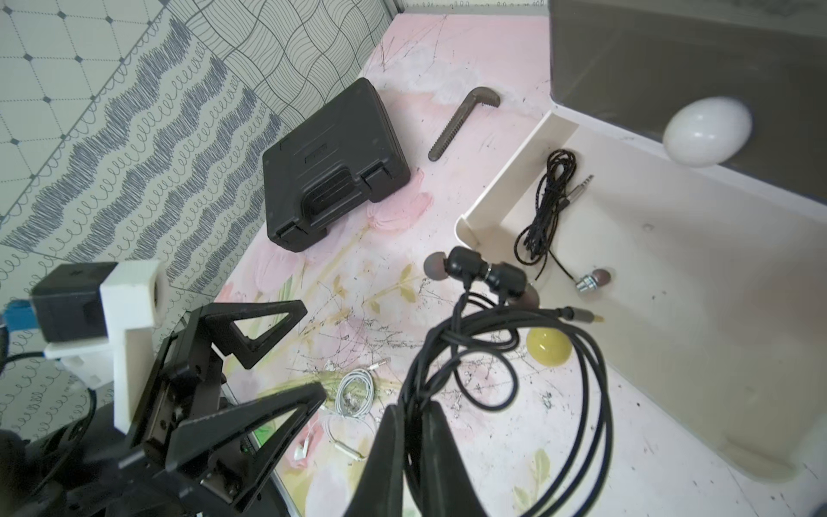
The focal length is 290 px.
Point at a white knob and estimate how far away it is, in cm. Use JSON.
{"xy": [707, 132], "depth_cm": 12.6}
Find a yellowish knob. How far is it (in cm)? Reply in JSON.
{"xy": [547, 343], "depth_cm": 19.1}
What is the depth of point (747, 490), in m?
0.207
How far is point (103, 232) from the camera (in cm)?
43.1
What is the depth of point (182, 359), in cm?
20.1
